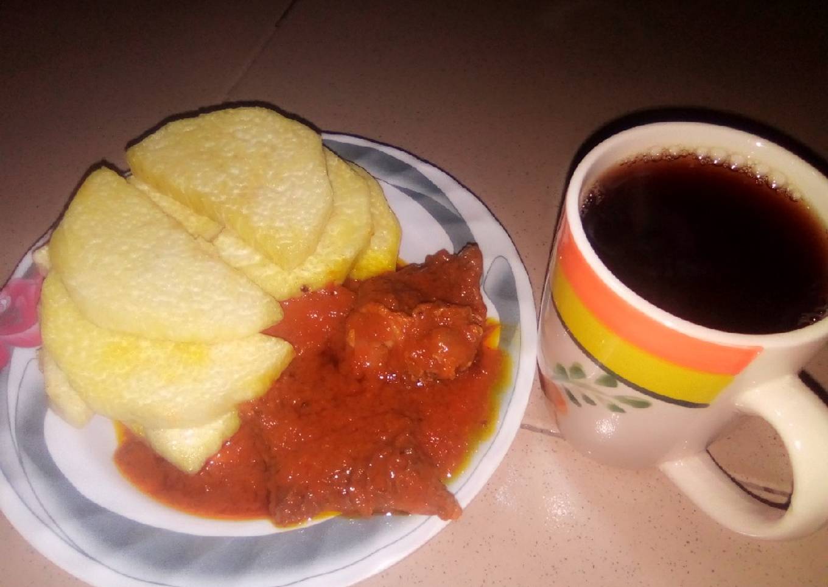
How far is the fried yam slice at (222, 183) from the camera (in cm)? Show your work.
Edge pixels: (140, 140), (315, 248)
Actual span ≈ 9.6 cm
Span in the image = √((315 − 140)² + (248 − 140)²) = 206 px
Focal length ≈ 670 px
Distance from the camera = focal length × actual span / span in the image = 670 × 9.6 / 206 = 31.2 cm
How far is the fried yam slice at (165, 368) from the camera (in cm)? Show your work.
Edge pixels: (40, 301), (284, 369)
Actual span ≈ 10.5 cm
Span in the image = √((284 − 40)² + (369 − 301)²) = 253 px
Distance from the camera = focal length × actual span / span in the image = 670 × 10.5 / 253 = 27.8 cm
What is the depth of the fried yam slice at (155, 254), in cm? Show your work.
Edge pixels: (86, 178), (270, 327)
Actual span ≈ 10.0 cm
Span in the image = √((270 − 86)² + (327 − 178)²) = 237 px
Distance from the camera = focal length × actual span / span in the image = 670 × 10.0 / 237 = 28.3 cm
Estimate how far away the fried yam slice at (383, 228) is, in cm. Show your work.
Edge pixels: (361, 167), (360, 280)
Actual span ≈ 5.6 cm
Span in the image = √((361 − 360)² + (280 − 167)²) = 113 px
Distance from the camera = focal length × actual span / span in the image = 670 × 5.6 / 113 = 33.2 cm
